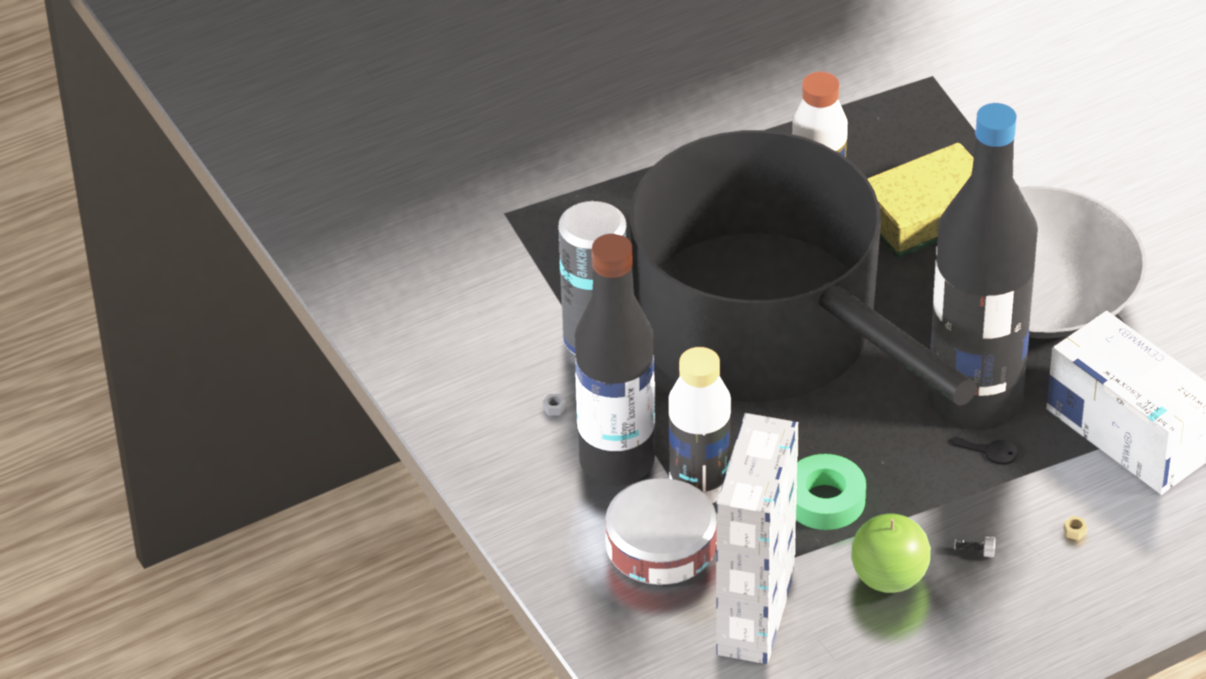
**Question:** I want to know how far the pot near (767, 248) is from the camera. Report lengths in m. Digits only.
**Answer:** 3.10

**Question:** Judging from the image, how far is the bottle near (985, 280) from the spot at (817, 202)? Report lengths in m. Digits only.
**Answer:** 0.26

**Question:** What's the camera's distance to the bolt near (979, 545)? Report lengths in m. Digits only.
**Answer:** 2.86

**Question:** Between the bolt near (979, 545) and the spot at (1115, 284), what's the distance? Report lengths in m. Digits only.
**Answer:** 0.30

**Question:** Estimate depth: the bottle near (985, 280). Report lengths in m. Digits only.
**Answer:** 2.83

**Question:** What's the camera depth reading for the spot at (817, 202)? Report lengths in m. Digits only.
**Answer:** 3.06

